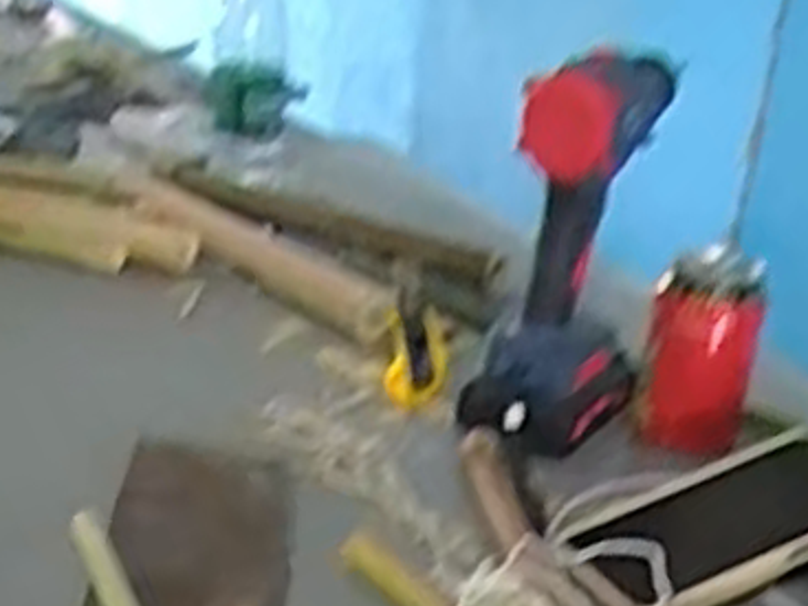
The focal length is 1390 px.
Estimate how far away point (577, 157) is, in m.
0.789
